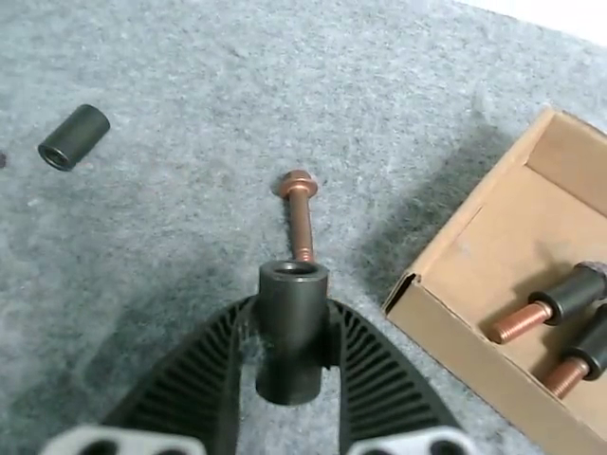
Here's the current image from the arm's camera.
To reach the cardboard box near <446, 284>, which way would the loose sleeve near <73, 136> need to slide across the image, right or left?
Right
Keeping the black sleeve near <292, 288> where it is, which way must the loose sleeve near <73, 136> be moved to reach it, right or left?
Right
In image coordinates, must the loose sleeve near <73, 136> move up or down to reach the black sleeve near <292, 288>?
Down
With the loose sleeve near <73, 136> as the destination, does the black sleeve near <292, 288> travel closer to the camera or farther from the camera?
Farther
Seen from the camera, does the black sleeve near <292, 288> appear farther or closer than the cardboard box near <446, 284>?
Closer
